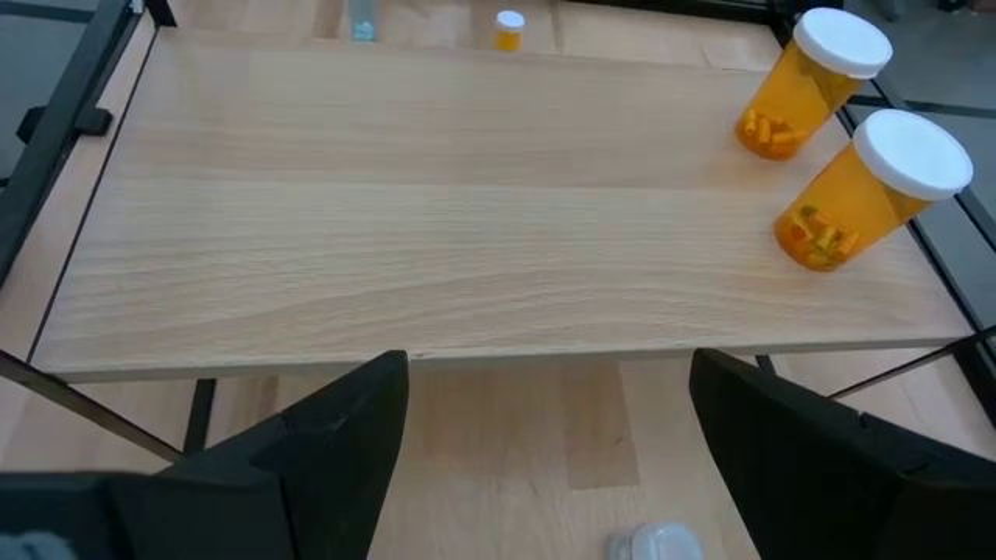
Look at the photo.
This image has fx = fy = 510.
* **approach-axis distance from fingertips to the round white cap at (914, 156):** 4.1 in
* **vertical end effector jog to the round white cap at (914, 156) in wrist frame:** Up: 1.3 in
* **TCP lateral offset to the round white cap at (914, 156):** Right: 6.0 in
